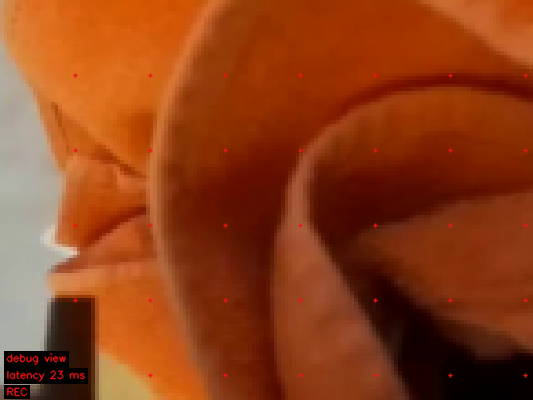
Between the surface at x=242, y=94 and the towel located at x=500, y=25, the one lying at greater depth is the surface at x=242, y=94.
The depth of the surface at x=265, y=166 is 0.171 m.
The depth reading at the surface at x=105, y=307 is 0.290 m.
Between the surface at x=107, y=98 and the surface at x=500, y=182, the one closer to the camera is the surface at x=500, y=182.
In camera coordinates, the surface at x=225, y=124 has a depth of 0.164 m.
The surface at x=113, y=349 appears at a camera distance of 0.297 m.
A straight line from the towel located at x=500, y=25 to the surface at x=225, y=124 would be 0.048 m long.
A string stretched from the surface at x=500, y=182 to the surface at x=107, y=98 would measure 0.136 m.
